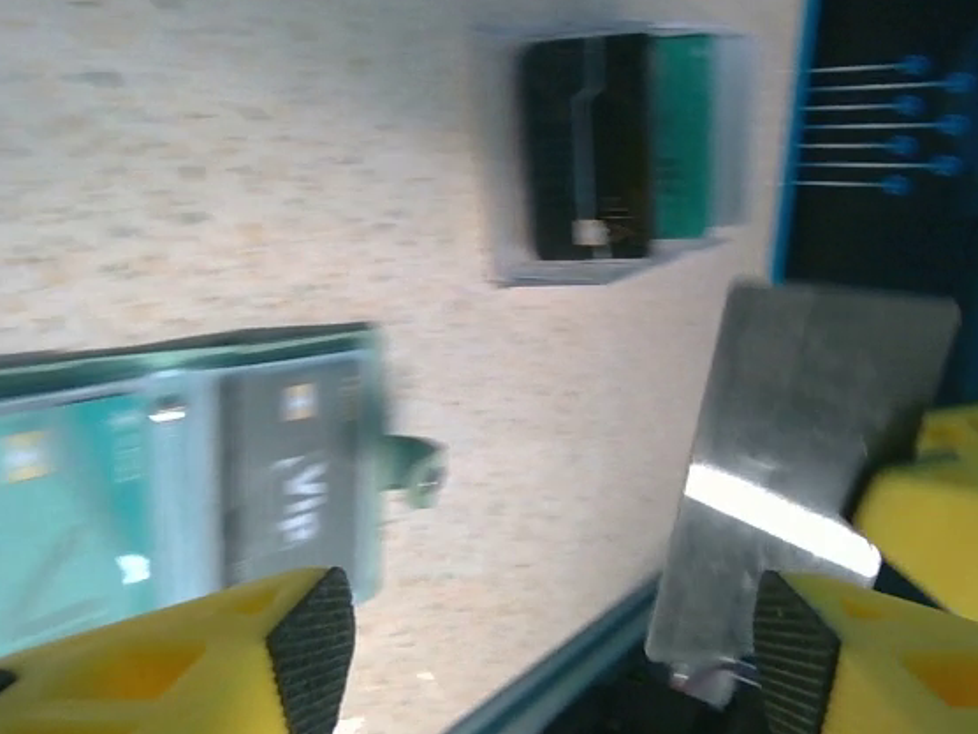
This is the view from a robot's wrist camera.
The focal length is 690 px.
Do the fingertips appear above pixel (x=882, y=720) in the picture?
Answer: Yes.
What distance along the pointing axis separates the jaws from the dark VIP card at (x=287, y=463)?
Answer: 4.1 inches or so.
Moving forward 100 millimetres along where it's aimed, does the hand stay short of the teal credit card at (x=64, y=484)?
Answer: no
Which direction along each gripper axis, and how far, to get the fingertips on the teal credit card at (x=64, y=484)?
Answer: It's 4.5 inches left, 1.1 inches down and 2.3 inches forward in the gripper's frame.
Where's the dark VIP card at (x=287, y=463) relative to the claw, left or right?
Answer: From what I can see, left.
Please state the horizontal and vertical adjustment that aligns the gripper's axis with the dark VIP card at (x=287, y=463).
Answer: In the end effector's frame, pointing the fingers straight at the dark VIP card at (x=287, y=463) calls for a shift of 3.2 inches left and 2.1 inches down.
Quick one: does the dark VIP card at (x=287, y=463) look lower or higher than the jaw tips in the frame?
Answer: The dark VIP card at (x=287, y=463) is higher in the frame.
